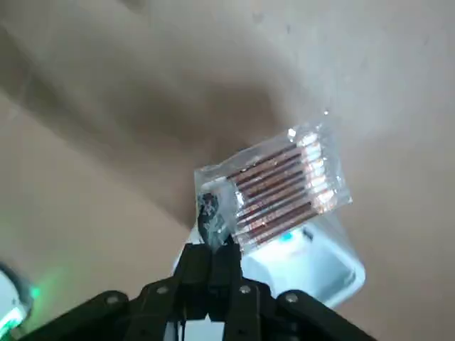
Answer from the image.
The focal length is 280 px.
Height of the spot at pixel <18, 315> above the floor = 24 millimeters
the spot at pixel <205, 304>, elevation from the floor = 254 millimeters
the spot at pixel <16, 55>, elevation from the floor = 0 millimeters
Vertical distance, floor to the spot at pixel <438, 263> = 0 millimeters
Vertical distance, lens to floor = 333 millimeters
